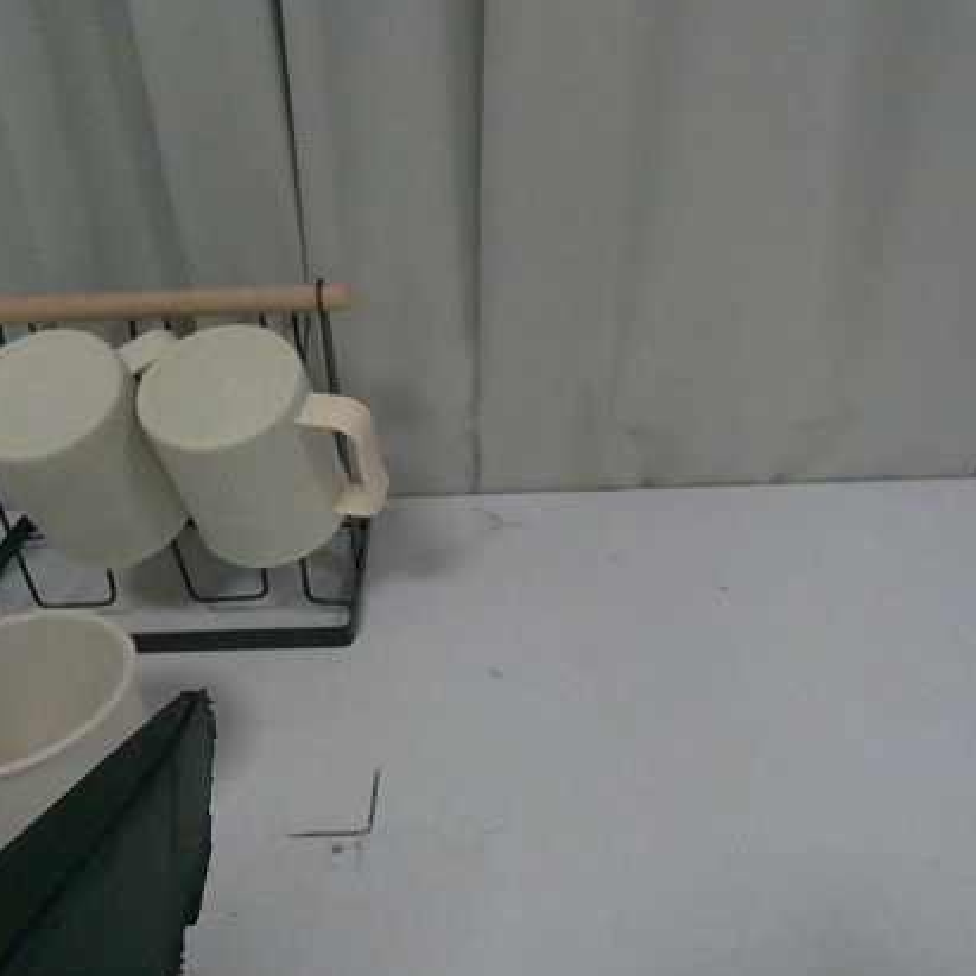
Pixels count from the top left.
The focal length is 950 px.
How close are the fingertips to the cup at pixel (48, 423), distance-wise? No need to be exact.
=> 0.37 meters
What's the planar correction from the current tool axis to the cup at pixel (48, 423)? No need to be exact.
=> left 0.20 meters, then down 0.11 meters
